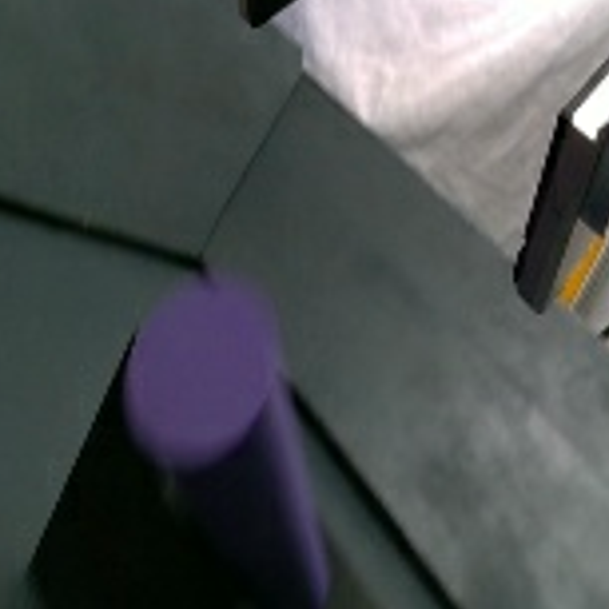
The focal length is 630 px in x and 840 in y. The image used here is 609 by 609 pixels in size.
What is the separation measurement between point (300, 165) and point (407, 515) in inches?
10.64

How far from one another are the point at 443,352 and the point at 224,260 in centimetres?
18.4

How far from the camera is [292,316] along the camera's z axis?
480 mm

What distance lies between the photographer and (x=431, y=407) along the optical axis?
1.422 feet

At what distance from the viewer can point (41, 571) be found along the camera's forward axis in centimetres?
22.3

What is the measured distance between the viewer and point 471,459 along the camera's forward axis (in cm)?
41.2

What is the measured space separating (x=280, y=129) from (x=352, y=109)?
0.11 metres

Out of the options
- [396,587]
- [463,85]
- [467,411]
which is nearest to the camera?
[396,587]

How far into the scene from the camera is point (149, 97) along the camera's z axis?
48.1 centimetres

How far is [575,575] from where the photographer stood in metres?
0.37

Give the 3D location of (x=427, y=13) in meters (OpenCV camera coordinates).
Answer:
(0.135, -0.239, 0.659)

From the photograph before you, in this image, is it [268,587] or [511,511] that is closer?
[268,587]

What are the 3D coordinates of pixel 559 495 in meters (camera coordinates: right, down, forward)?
(0.165, 0.092, 0.397)

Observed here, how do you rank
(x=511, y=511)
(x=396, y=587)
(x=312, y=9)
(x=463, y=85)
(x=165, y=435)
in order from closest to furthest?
(x=165, y=435) → (x=396, y=587) → (x=511, y=511) → (x=463, y=85) → (x=312, y=9)

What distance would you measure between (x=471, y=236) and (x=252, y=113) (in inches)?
8.64

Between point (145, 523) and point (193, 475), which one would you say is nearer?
point (193, 475)

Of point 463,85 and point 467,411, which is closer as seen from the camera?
point 467,411

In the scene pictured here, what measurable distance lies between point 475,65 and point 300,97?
18.1 cm

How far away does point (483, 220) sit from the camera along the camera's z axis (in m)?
0.61

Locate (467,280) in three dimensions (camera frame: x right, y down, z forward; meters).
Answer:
(0.131, -0.015, 0.492)

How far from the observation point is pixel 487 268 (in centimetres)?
49.8

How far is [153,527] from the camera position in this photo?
0.20 metres

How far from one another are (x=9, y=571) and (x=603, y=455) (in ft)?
1.16
